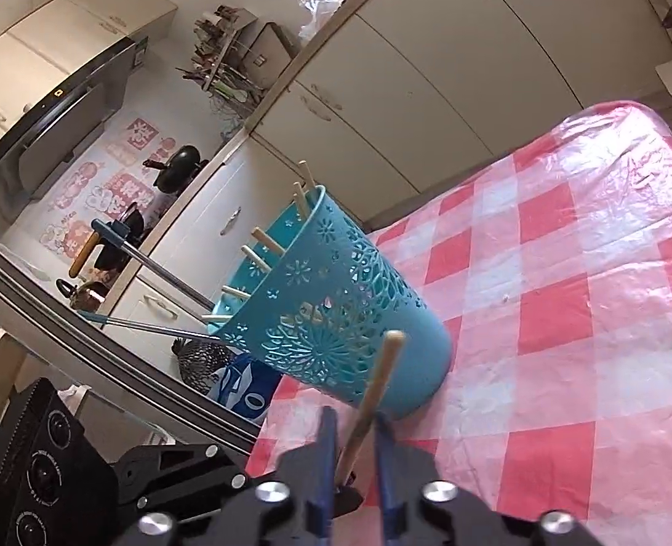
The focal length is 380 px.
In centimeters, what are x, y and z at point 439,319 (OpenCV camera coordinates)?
(9.2, 4.0, 32.6)

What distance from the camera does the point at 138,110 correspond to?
1814mm

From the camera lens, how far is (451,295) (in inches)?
13.14

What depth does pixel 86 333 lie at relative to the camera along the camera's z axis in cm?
62.6

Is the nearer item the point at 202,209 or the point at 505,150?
the point at 505,150

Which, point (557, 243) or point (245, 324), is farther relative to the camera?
point (557, 243)

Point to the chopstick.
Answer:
(381, 364)

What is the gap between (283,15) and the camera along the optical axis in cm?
154.9

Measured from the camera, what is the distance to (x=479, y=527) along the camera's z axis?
58 mm

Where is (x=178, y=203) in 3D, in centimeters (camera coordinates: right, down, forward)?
(-58.1, -27.1, 131.1)

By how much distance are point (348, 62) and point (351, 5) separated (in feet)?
0.717

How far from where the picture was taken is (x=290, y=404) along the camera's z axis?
1.433 feet

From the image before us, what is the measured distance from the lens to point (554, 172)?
31.3 centimetres

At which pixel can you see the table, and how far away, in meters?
(631,315), 0.174 meters

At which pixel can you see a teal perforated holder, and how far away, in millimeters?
[355,309], 236 millimeters

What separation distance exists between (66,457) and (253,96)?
81.64 inches

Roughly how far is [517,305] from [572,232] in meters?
0.076

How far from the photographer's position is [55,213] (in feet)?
4.848

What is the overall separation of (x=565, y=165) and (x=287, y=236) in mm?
269

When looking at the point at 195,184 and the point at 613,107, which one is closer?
the point at 613,107
